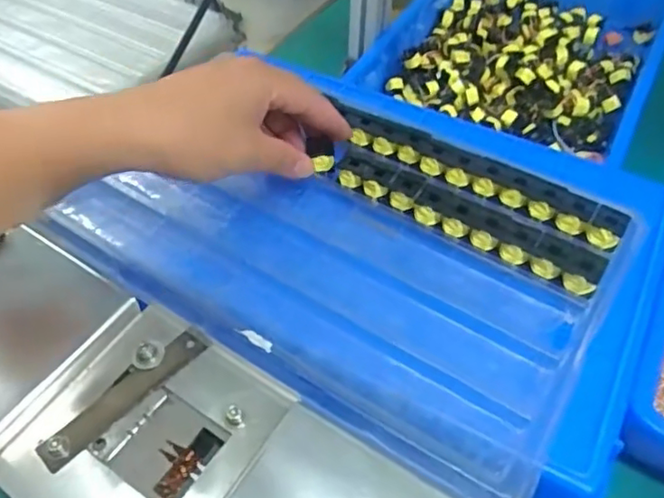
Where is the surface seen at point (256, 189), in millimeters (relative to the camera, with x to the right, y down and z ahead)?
(-50, -40, 399)

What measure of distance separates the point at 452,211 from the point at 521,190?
4.6 centimetres

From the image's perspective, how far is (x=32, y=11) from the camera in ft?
2.125

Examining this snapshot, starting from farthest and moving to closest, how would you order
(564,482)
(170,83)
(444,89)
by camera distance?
1. (444,89)
2. (170,83)
3. (564,482)

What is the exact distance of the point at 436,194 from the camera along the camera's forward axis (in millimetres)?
366

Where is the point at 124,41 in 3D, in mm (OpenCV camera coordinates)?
(-211, -211, 599)

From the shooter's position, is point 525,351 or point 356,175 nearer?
point 525,351

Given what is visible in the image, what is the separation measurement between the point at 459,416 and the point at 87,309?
203 mm

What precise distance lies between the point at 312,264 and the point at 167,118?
0.116m

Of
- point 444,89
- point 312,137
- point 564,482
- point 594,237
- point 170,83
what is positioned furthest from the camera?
point 444,89

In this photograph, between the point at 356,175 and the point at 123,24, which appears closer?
the point at 356,175

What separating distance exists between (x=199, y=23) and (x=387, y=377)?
0.436 m

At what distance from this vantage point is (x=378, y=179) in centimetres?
37.5

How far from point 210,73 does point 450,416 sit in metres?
0.213

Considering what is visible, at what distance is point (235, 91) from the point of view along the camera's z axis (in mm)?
320

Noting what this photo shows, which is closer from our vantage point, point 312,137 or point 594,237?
point 594,237

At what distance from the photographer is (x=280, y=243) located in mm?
366

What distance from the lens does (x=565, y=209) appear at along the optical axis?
363mm

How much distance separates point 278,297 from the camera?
13.52 inches

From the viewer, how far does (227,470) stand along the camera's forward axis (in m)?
0.288

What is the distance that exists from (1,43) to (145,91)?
40.3 cm

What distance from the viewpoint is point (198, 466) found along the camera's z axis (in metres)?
0.287

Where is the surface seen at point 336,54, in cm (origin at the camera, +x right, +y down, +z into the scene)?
(0.5, -24.8, 77.0)
